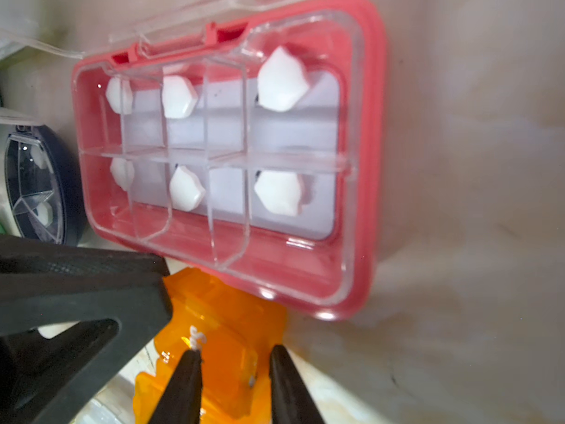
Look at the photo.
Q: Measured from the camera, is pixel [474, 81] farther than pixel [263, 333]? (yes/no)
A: No.
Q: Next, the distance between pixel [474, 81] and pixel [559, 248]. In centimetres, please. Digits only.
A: 3.5
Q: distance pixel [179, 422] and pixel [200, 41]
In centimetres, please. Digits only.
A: 8.8
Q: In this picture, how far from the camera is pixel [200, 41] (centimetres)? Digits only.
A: 8.2
